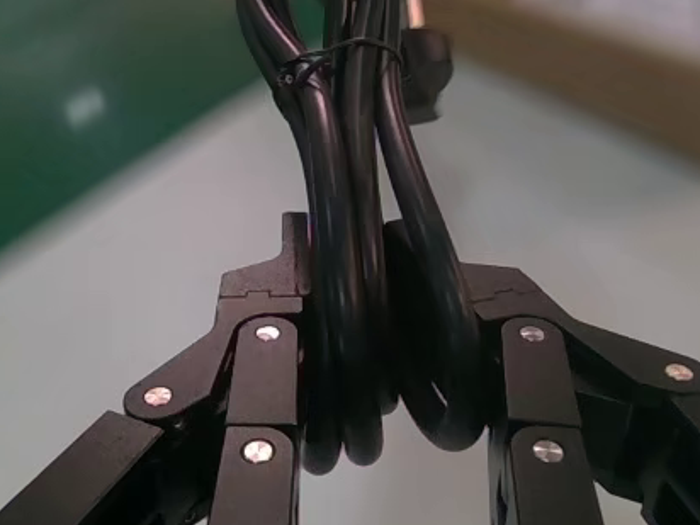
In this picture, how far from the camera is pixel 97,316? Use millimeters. 374 mm
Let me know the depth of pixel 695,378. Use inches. 4.5 in
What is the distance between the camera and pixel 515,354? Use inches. 4.6 in
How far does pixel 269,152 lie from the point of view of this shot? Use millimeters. 411 mm
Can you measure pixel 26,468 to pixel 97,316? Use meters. 0.081 m
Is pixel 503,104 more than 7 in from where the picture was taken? Yes
